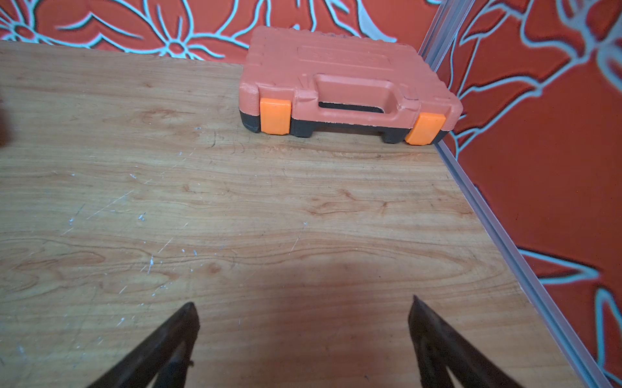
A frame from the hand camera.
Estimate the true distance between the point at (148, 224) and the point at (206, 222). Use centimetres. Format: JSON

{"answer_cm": 4.6}

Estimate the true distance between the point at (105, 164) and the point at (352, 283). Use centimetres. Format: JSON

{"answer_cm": 25.5}

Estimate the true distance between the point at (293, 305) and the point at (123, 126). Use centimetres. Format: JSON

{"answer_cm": 26.4}

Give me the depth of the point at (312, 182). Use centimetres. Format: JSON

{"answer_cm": 23.5}

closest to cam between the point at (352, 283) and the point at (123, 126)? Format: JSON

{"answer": "point at (352, 283)"}

